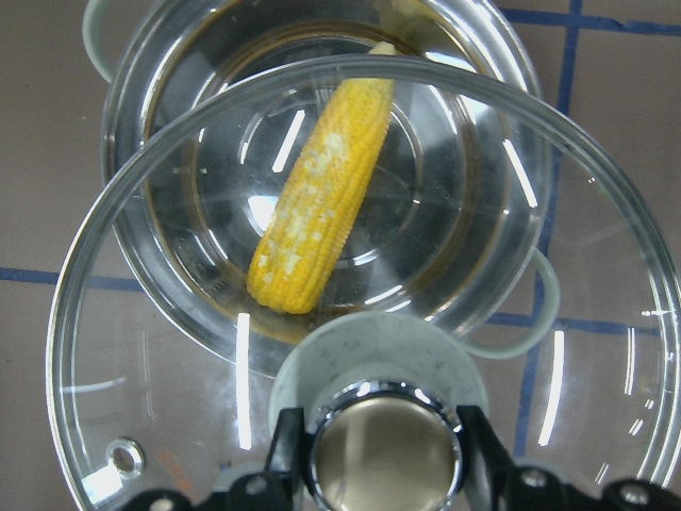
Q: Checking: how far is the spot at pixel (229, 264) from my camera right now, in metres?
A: 0.323 m.
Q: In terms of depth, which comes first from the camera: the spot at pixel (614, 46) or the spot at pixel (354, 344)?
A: The spot at pixel (354, 344).
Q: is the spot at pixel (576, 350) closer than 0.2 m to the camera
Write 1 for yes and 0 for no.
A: 0
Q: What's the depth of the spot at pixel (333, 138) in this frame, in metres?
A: 0.297 m.
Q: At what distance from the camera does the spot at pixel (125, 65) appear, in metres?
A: 0.262 m.
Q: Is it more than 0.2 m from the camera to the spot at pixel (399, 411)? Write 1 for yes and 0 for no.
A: 0
